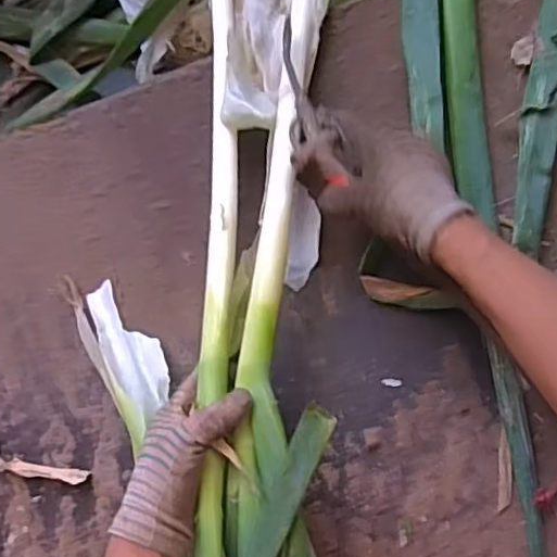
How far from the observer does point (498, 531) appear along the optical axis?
51.0 cm

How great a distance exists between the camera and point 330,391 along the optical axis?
576 millimetres

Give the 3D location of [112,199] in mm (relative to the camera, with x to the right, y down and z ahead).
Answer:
(-158, -75, 660)

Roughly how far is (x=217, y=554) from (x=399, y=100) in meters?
0.420

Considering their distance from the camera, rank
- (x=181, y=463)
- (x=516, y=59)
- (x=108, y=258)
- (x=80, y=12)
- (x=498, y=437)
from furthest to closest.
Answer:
(x=80, y=12) → (x=108, y=258) → (x=516, y=59) → (x=498, y=437) → (x=181, y=463)

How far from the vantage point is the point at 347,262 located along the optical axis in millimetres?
596

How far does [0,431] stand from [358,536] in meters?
0.355

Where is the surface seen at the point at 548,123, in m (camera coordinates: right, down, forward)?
(0.241, -0.138, 0.554)

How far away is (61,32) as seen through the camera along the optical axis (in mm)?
884

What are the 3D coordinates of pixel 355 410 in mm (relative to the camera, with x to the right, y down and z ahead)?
(70, 121, 568)

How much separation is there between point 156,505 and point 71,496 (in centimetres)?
18.9

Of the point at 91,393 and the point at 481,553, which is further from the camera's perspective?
the point at 91,393

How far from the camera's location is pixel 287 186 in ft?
1.801

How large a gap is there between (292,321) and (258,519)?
18.7 cm

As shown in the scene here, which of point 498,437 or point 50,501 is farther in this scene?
point 50,501

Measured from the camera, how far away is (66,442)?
62.5 centimetres

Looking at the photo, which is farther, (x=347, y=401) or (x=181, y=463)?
(x=347, y=401)

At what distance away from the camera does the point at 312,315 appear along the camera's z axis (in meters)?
0.593

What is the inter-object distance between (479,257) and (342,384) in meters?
0.190

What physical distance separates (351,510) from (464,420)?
12.8 centimetres

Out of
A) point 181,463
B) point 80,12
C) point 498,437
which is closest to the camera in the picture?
point 181,463

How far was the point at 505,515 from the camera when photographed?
513 mm

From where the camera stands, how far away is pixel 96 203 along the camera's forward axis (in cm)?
66.2
